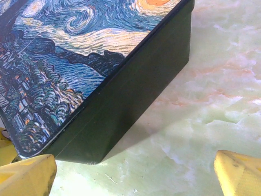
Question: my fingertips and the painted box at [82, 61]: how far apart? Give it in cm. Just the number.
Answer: 7.9

